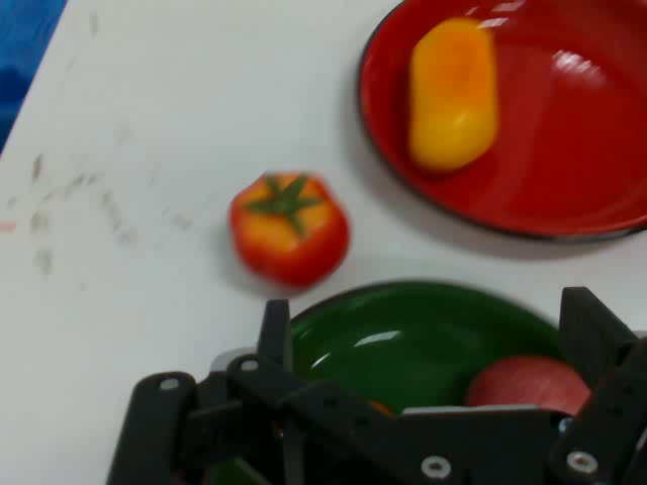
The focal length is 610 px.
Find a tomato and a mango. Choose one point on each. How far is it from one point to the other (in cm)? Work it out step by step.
Tomato: at (289, 227), depth ≈ 34.0 cm
Mango: at (453, 91), depth ≈ 39.9 cm
Offset across the image ≈ 13.7 cm
Depth offset = 39.9 - 34.0 = 5.9 cm
Distance = √(offset across the image² + depth offset²) = √(13.7² + 5.9²) = 14.9 cm
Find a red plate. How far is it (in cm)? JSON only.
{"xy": [566, 173], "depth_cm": 42.4}
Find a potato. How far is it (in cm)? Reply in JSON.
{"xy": [525, 381], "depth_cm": 28.8}
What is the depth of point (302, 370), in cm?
34.3
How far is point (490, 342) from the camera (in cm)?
34.4
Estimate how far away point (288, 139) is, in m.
0.45
